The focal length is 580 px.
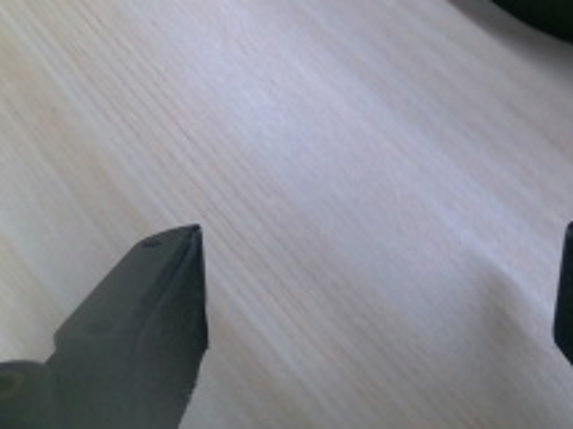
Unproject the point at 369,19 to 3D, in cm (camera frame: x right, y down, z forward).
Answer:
(2.1, -4.9, 14.5)

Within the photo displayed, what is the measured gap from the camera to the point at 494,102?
136mm

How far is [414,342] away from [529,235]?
1.42 inches

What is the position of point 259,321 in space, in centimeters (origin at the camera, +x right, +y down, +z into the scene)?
(-0.6, 2.5, 13.4)

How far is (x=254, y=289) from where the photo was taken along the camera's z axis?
13.6cm

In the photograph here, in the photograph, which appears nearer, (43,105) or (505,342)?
(505,342)

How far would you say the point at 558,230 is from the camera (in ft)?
0.420

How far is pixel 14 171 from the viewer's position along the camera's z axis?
0.494 ft

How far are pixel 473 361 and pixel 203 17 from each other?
0.107 metres

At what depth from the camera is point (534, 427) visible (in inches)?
4.75

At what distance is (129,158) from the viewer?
0.482 ft

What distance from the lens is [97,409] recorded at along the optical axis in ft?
0.226

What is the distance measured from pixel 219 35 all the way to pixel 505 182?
0.080m

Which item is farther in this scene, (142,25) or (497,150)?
(142,25)

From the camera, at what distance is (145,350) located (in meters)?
0.073

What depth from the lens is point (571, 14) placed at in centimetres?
12.7

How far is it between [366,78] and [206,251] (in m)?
0.057

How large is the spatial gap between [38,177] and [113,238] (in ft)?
0.084

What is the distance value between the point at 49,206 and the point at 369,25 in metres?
0.091

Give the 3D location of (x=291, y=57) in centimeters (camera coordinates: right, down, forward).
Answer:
(0.2, -3.9, 14.6)
